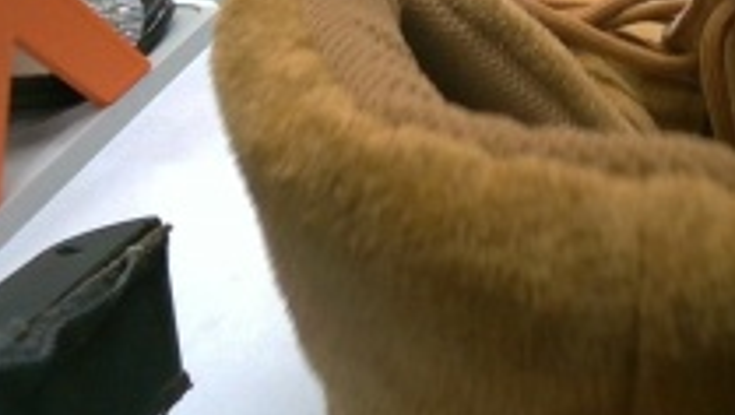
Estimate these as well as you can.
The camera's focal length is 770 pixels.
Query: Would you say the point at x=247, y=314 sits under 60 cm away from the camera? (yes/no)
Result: yes
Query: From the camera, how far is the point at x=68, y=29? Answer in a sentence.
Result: That's 31.6 cm.
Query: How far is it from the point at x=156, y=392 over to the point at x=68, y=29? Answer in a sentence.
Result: I'd say 26.1 cm.
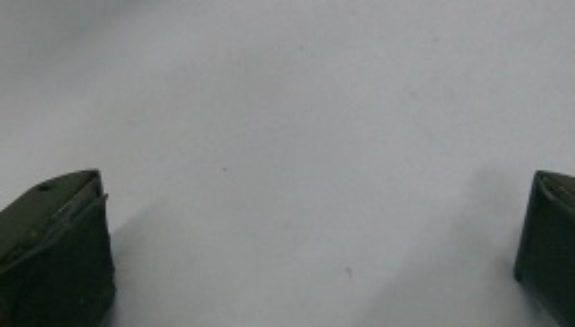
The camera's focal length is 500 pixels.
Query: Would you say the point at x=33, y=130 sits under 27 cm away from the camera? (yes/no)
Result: yes
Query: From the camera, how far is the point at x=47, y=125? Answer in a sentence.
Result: That's 11.7 cm.
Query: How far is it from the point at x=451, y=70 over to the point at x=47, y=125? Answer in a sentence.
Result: I'd say 9.9 cm.
